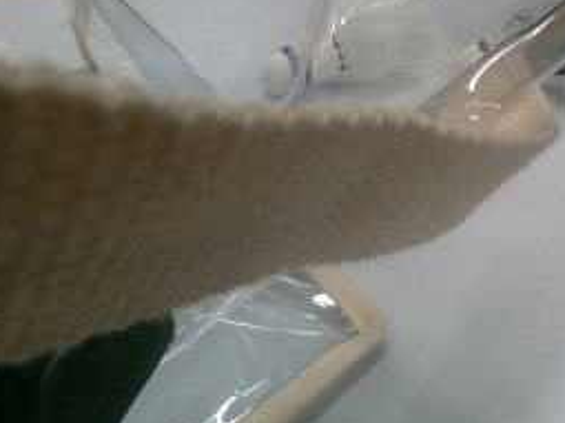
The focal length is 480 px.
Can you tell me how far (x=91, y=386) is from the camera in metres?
0.067

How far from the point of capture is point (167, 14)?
39.4 cm

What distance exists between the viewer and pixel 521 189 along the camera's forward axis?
0.796ft

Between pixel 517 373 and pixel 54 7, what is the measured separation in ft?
1.283

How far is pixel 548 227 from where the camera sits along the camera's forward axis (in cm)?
22.2

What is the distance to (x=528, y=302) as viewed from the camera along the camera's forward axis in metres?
0.187

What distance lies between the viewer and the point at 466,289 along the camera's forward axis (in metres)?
0.192

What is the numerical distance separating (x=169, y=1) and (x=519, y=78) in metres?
0.371

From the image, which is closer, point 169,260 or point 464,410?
point 169,260

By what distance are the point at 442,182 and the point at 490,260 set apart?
161mm

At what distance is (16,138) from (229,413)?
0.138m

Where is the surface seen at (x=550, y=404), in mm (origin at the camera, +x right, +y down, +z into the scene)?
(93, 67, 155)

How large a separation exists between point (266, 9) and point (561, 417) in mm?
375

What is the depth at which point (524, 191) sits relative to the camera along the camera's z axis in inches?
9.51

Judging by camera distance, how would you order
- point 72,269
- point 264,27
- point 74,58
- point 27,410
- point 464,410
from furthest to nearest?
point 264,27
point 74,58
point 464,410
point 27,410
point 72,269

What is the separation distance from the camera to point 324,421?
151 millimetres

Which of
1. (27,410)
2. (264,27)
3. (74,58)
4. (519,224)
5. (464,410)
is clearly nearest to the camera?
(27,410)

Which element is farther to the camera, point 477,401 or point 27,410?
point 477,401

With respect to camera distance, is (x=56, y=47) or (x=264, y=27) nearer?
(x=56, y=47)

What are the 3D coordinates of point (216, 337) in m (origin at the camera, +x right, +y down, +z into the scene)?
(-0.022, 0.043, 0.168)

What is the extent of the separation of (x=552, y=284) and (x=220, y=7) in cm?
34.1

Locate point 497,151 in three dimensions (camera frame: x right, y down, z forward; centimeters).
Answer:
(3.0, -0.8, 6.4)

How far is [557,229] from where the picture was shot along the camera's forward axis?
0.726ft
